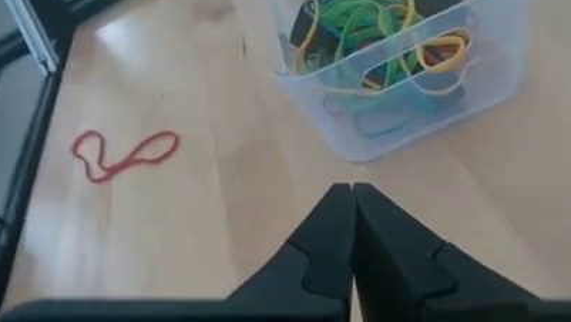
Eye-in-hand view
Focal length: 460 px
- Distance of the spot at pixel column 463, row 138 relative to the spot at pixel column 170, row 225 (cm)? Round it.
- 20 centimetres
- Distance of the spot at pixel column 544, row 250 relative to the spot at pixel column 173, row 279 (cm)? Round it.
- 20 centimetres
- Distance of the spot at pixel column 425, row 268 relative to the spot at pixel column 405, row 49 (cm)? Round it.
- 17 centimetres
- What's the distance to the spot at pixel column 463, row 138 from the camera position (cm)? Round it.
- 25 centimetres
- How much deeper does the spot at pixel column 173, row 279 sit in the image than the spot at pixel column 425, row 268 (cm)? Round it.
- 22 centimetres
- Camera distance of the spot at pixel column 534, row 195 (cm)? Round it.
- 22 centimetres
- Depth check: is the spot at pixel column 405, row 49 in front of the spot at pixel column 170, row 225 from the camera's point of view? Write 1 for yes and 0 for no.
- 1
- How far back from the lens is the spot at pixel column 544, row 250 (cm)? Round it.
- 20 centimetres
